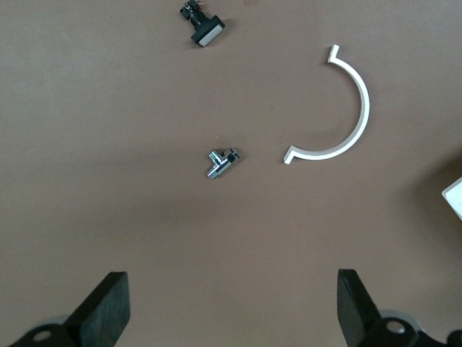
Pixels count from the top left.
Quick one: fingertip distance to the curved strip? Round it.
approx. 40 cm
